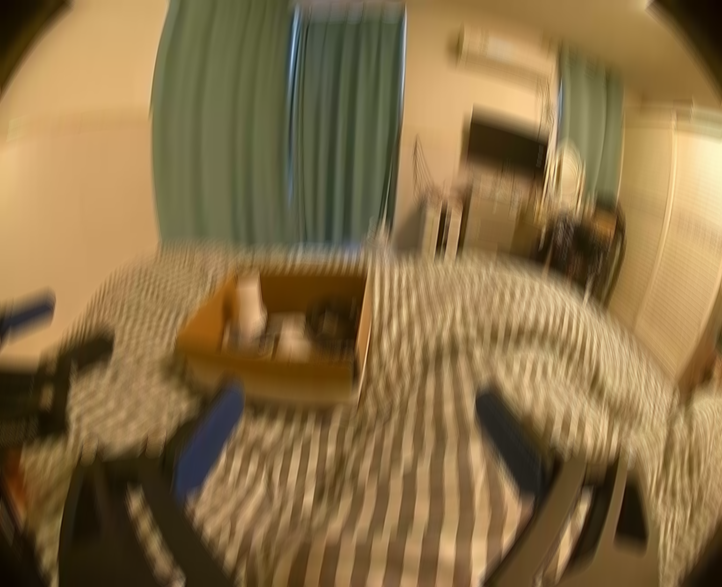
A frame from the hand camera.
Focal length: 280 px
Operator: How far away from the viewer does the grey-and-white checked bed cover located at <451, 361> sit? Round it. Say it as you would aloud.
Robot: Thirty centimetres
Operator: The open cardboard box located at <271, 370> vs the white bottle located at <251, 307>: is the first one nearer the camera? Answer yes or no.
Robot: Yes
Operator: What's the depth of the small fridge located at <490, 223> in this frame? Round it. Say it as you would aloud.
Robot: One hundred eighty-three centimetres
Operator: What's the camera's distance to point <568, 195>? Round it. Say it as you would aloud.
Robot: One hundred eighty-four centimetres
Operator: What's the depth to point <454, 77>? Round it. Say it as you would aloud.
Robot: One hundred sixty-two centimetres
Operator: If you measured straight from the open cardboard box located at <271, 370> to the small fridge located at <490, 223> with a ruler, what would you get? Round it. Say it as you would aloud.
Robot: One hundred ninety-nine centimetres
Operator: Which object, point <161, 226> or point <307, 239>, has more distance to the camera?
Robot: Point <307, 239>
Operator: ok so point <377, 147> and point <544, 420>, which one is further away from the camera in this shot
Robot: Point <377, 147>
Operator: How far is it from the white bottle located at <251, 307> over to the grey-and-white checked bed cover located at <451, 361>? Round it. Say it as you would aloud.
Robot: Twenty-eight centimetres
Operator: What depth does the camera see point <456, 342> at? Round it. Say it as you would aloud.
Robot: Thirty-two centimetres
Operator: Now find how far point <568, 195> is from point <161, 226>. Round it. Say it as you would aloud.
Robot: Two hundred ninety centimetres
